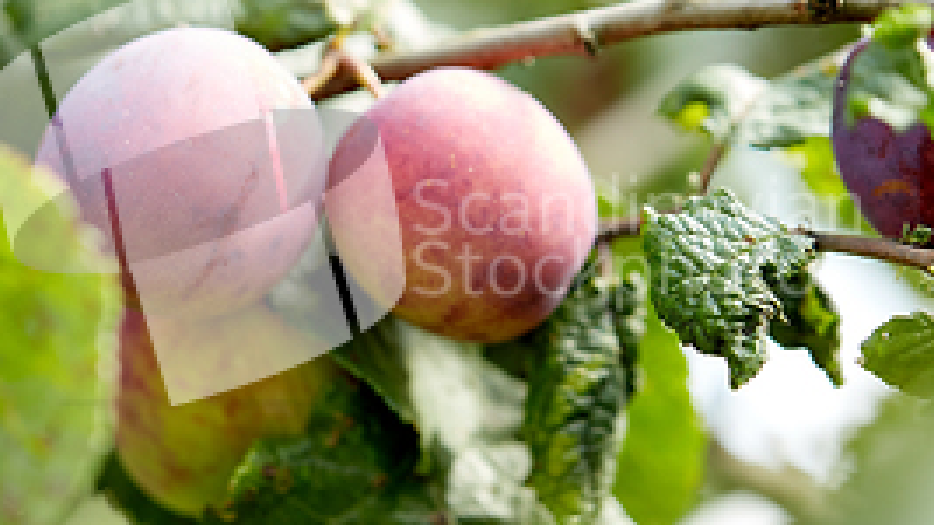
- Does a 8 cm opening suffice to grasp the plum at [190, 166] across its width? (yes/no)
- yes
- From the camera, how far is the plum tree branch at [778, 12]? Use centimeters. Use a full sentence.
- The distance between the lens and the plum tree branch at [778, 12] is 28.6 cm.
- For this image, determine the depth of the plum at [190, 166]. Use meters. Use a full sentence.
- In this image, the depth of the plum at [190, 166] is roughly 0.272 m.
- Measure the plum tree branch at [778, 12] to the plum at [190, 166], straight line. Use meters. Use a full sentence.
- The 3D distance between the plum tree branch at [778, 12] and the plum at [190, 166] comes to 0.087 m.
